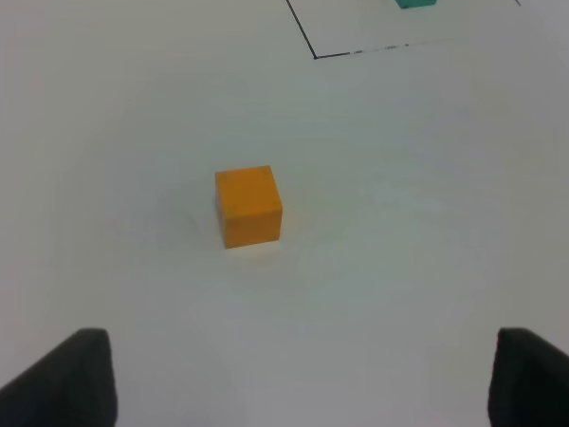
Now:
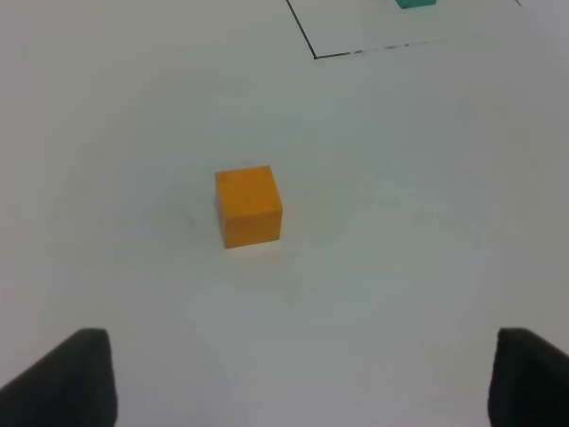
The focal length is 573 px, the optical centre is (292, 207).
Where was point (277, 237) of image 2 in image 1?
[277, 237]
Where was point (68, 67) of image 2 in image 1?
[68, 68]
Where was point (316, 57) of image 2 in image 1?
[316, 57]
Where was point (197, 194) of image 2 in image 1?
[197, 195]
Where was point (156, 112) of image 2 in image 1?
[155, 112]
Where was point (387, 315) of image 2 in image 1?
[388, 315]
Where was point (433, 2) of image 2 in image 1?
[434, 2]
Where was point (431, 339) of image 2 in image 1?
[432, 339]
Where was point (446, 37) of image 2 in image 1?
[446, 37]
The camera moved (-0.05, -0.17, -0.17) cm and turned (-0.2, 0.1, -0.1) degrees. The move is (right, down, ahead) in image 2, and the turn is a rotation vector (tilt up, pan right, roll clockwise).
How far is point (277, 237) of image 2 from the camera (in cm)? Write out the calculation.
Same point in image 1: (277, 237)
Lens distortion: small
Corrected for the turn = (277, 237) rotated by (0.2, -0.1, 0.1) degrees = (276, 235)
Shift in y = 235 − 237 = -2 px, too small to triangulate
Depth by eye ≈ 41.1 cm
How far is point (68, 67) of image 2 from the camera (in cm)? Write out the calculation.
Same point in image 1: (68, 68)
Lens distortion: small
Corrected for the turn = (68, 68) rotated by (0.2, -0.1, 0.1) degrees = (67, 65)
Shift in y = 65 − 67 = -2 px, too small to triangulate
Depth by eye ≈ 49.8 cm
